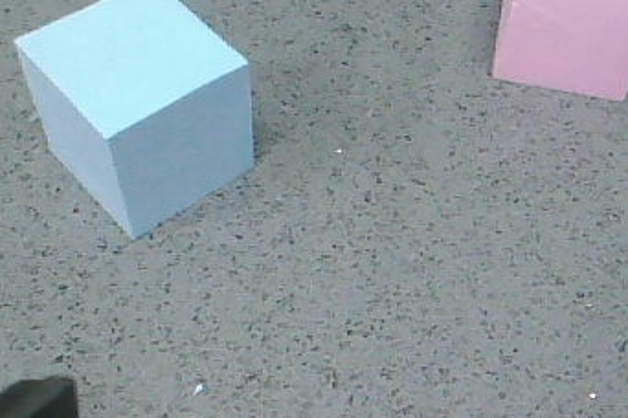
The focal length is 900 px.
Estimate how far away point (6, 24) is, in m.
0.413
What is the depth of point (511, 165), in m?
0.390
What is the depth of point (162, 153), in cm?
32.9
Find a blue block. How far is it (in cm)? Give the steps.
Location: (138, 90)
Endpoints: (88, 8), (204, 195)
Span in the image = sqrt((204 - 88)^2 + (195 - 8)^2) = 220 px
Real span ≈ 8.2 cm
Depth = focal length * real span / span in the image = 900 * 8.2 / 220 = 33.5 cm
